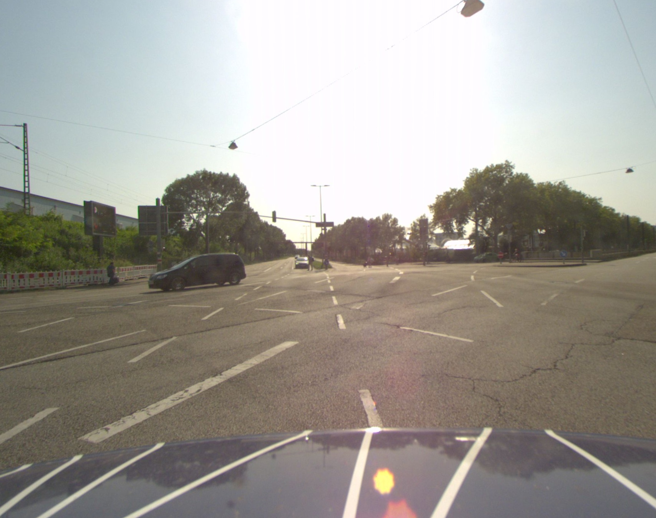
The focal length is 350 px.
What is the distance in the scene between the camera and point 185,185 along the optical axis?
45.9 meters

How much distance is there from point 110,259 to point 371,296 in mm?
30458

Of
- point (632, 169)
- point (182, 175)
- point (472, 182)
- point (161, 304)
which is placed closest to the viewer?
point (161, 304)

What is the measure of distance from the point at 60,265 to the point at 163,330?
21.7m

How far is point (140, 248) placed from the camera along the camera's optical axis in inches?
1615

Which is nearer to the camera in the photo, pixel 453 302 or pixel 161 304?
pixel 453 302

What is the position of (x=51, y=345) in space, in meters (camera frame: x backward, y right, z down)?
(-7.31, -5.09, 1.61)

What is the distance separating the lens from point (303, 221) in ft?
125

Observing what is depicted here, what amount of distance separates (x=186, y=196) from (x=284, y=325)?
4230 centimetres

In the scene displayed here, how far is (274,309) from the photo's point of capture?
9.93m

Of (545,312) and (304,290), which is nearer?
(545,312)

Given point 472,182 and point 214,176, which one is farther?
point 472,182

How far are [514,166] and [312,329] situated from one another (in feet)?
206

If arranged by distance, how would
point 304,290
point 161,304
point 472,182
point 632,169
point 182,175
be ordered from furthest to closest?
1. point 472,182
2. point 182,175
3. point 632,169
4. point 304,290
5. point 161,304

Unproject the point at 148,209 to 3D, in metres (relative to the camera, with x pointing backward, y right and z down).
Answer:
(-29.52, -13.83, -3.90)

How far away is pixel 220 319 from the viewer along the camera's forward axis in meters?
8.96

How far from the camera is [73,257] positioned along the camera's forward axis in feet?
94.1

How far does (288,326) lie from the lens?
7736mm

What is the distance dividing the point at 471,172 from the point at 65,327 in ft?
223

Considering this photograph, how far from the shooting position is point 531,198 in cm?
5136

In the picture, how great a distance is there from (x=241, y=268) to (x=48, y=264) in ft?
48.2

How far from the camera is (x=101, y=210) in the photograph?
32491 mm

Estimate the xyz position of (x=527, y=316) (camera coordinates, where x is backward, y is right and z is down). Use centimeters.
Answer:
(-756, 465, 133)
